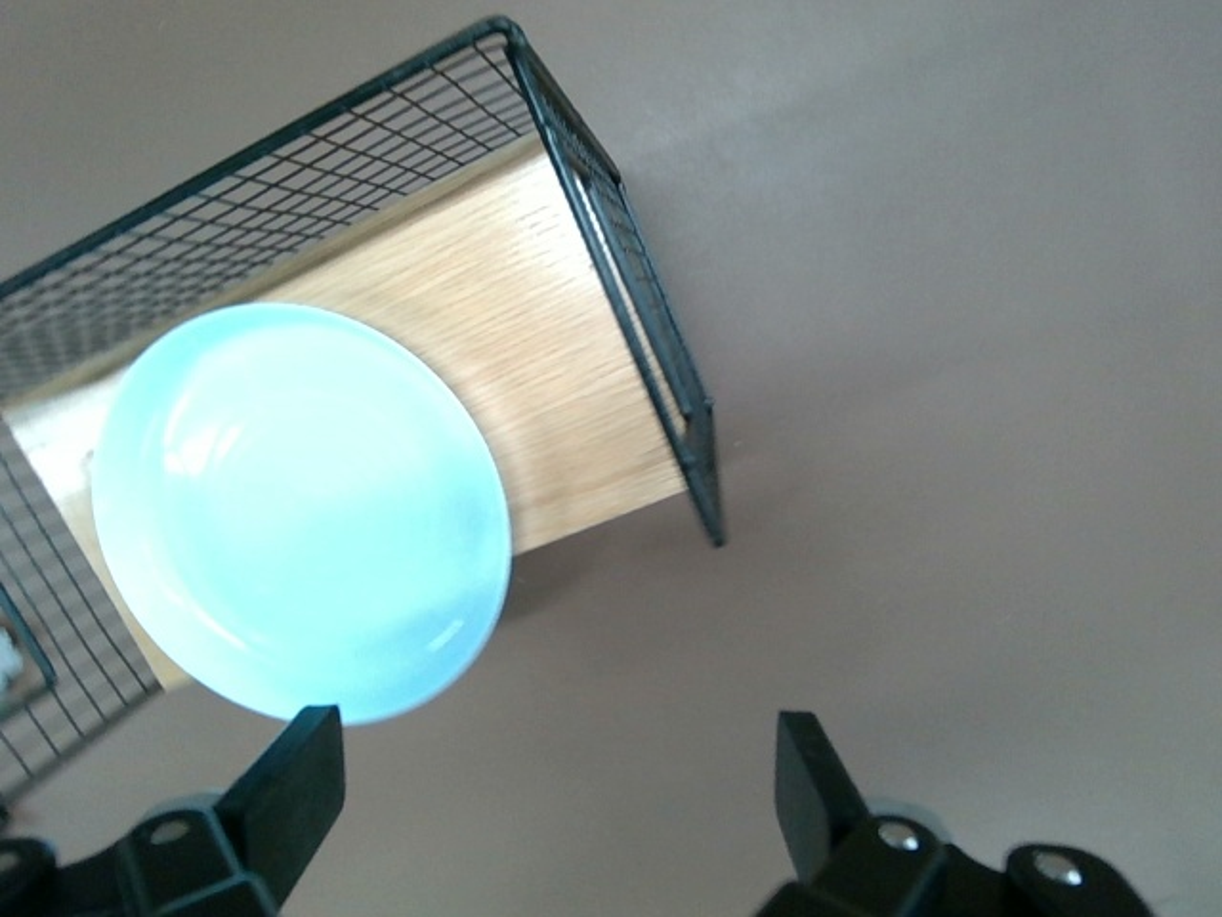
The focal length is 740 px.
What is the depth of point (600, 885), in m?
0.536
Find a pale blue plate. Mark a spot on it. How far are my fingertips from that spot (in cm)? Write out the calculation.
Where the fingertips would meet: at (567, 730), depth ≈ 16.4 cm
Pale blue plate: at (302, 514), depth ≈ 32.5 cm
Forward = object depth - fingertip depth = 32.5 - 16.4 = 16.1 cm
Right of the fingertips ≈ -12.7 cm
Down from the fingertips ≈ -3.6 cm
Straight-line distance = sqrt(forward^2 + right^2 + down^2) = sqrt(16.1^2 + (-12.7)^2 + (-3.6)^2) = 20.8 cm
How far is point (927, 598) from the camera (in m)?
0.465
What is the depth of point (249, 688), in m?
0.334
